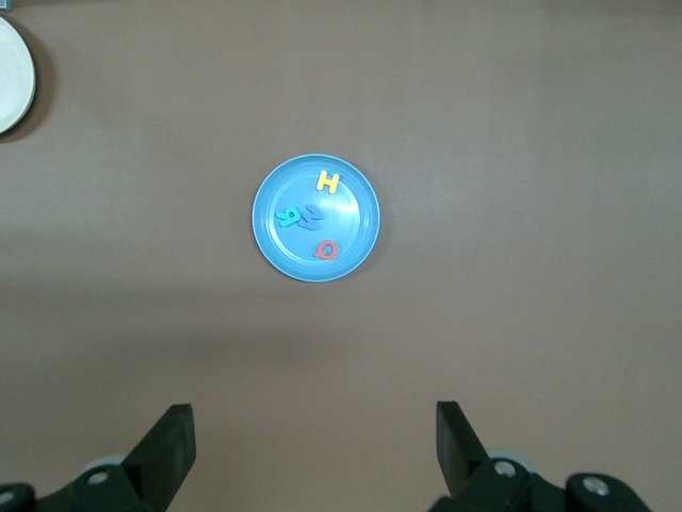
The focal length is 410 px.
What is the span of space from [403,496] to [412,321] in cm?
30.2

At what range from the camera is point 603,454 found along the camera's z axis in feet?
2.263

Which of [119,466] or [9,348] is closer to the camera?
[119,466]

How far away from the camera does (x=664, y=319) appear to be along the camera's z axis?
676 mm

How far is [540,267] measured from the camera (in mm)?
669

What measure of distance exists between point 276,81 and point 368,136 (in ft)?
0.551

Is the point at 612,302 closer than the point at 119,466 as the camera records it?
No

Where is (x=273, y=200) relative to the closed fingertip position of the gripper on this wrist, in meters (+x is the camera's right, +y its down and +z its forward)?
(-0.100, -0.151, 0.487)

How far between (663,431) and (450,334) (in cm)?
40.0

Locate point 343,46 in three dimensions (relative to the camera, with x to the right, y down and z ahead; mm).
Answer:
(0, -332, 645)

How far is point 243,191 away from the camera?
65.9cm

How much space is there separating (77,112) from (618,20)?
0.868 m

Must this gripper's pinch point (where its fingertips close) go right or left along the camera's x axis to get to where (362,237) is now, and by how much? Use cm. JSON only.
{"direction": "right", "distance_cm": 4.1}

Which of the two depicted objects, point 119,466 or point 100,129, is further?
point 100,129

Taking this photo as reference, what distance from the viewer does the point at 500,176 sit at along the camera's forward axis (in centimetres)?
65.9

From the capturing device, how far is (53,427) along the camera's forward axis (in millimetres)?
684

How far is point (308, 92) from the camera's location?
2.132ft

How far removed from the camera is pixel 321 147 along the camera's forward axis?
655mm

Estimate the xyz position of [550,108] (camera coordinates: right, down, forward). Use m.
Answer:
(0.329, -0.238, 0.651)

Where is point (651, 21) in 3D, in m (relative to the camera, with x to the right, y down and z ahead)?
(0.483, -0.370, 0.643)

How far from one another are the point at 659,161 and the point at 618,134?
0.079 metres

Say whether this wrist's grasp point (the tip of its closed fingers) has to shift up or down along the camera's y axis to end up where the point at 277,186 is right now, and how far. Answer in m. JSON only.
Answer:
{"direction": "up", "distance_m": 0.172}

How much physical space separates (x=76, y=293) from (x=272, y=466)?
432mm

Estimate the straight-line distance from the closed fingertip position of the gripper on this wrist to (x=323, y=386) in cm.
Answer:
54.1

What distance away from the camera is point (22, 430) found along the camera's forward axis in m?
0.684
